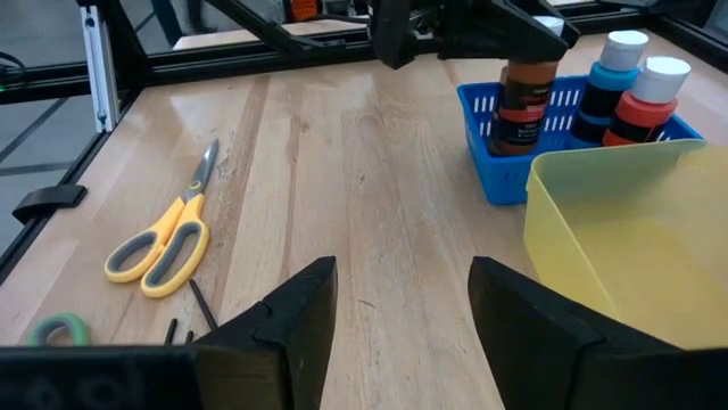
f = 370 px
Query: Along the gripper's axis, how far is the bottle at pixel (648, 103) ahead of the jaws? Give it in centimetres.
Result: 17.0
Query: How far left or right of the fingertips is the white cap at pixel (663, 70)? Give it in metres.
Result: right by 0.186
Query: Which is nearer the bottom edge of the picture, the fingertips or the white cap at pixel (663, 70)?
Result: the fingertips
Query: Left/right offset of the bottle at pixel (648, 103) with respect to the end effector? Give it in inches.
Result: right by 7.4
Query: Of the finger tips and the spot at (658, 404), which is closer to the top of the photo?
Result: the finger tips
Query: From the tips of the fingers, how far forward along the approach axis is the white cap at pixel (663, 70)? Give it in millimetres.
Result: 163
